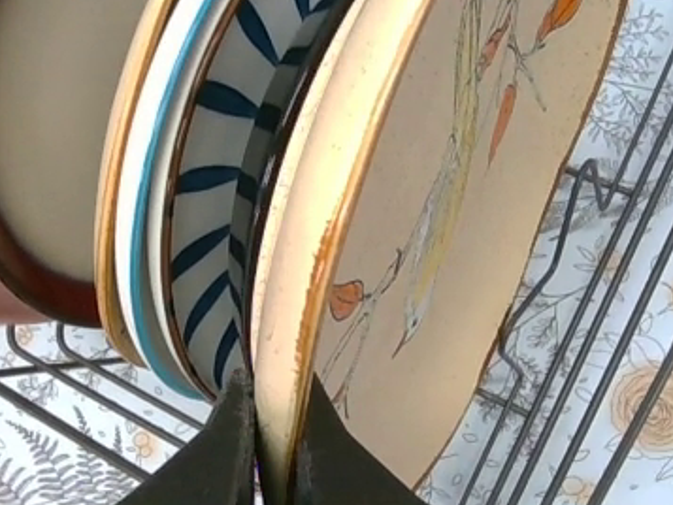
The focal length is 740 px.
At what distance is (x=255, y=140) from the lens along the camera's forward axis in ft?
0.74

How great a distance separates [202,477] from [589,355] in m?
0.29

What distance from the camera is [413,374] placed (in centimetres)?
20.5

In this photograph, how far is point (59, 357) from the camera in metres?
0.40

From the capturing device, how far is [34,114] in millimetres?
248

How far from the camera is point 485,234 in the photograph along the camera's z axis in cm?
22.7

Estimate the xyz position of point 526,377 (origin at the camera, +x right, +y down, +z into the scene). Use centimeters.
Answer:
(8.9, 5.9, 35.2)

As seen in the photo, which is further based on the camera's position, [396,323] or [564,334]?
[564,334]

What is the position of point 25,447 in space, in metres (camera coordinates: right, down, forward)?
(-0.172, 0.108, 0.393)

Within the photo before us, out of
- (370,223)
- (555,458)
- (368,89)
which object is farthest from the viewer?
(555,458)

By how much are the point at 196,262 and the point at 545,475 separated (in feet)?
0.68

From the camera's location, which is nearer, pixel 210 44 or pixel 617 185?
pixel 210 44

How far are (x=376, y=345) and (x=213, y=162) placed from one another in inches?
3.16

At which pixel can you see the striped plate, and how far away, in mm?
(225, 112), 218 mm

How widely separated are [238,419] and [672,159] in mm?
310

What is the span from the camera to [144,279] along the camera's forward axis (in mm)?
208

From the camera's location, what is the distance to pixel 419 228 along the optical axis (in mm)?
180

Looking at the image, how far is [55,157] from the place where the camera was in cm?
25.8

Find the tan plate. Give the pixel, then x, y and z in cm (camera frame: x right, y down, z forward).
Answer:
(438, 206), at (2.5, -1.1, 18.8)
